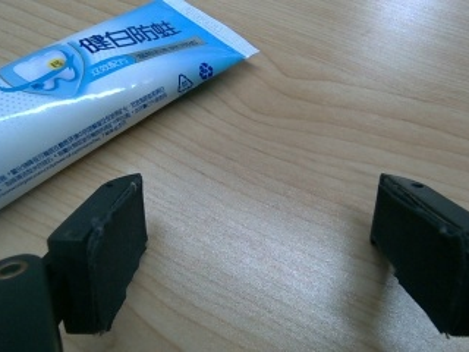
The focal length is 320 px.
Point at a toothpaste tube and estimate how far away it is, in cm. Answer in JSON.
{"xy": [16, 122], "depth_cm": 9.6}
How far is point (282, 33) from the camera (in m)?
0.155
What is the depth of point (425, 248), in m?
0.069
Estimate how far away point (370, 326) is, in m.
0.093
